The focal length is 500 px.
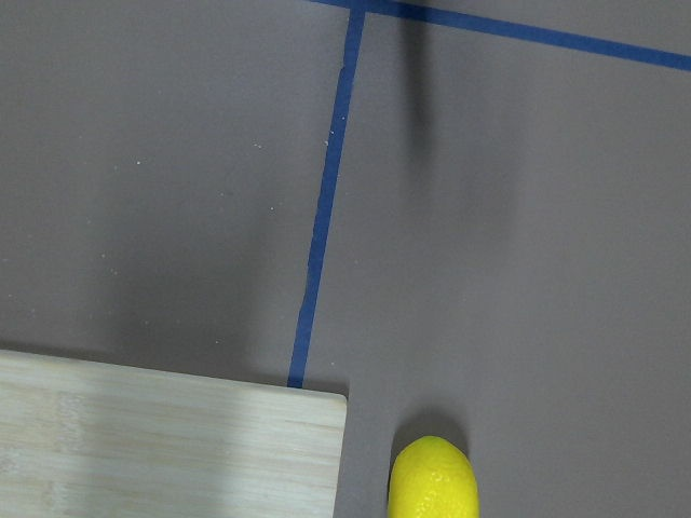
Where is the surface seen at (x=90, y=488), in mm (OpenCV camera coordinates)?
(-162, 146, 314)

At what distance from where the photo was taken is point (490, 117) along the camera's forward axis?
0.33 meters

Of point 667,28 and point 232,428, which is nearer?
point 232,428

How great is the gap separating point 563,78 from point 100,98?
12.11 inches

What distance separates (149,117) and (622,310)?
34.1cm

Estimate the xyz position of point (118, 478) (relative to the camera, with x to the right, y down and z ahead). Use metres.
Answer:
(-0.144, 0.140, 0.315)

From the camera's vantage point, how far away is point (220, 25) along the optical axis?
32.9 centimetres

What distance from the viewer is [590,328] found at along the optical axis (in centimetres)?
33.7

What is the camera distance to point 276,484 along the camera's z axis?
12.54 inches

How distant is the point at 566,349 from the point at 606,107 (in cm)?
16.6

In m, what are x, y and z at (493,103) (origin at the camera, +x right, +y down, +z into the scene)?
(0.099, -0.103, 0.334)

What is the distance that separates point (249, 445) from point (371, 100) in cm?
23.8

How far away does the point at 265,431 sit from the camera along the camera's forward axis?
1.045 ft

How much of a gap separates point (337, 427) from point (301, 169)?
6.68 inches

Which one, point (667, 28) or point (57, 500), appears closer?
point (57, 500)

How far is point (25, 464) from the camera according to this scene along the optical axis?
312 mm

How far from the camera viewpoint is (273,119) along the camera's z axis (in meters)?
0.33

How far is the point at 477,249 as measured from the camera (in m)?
0.33

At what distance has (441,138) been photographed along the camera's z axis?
333 millimetres

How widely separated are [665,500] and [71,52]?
49.8cm
